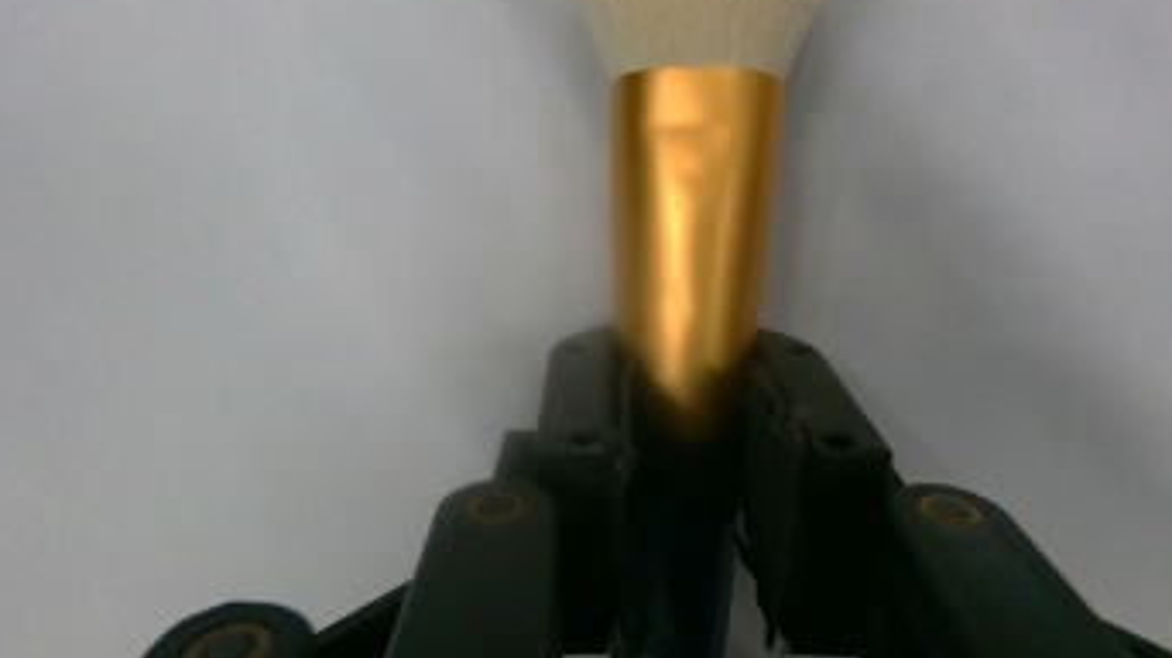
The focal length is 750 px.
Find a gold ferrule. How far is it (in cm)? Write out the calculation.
Position in the image: (693, 114)
Opposite edges: (699, 70), (699, 436)
Span in the image = 436 - 70 = 366 px
Actual span ≈ 4.1 cm
Distance from the camera = focal length × actual span / span in the image = 750 × 4.1 / 366 = 8.4 cm
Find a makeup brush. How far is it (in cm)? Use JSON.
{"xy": [700, 11], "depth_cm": 7.9}
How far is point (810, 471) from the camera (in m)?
0.073
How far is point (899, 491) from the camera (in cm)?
7.3
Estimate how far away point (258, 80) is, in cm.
11.0
